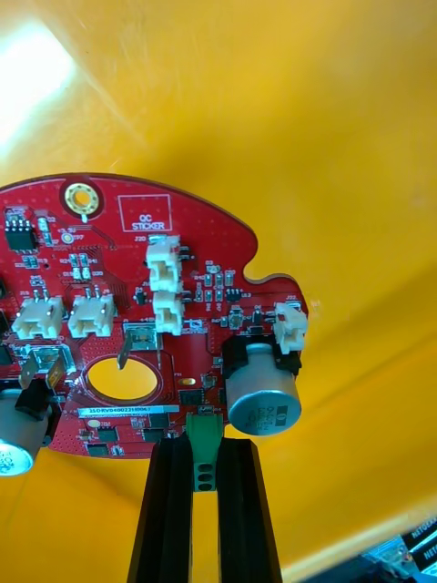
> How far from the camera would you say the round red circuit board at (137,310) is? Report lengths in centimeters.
9.4 centimeters
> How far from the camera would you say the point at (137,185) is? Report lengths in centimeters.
7.7 centimeters
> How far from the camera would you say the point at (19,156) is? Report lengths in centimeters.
13.0 centimeters
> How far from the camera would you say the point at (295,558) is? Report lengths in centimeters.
16.8 centimeters
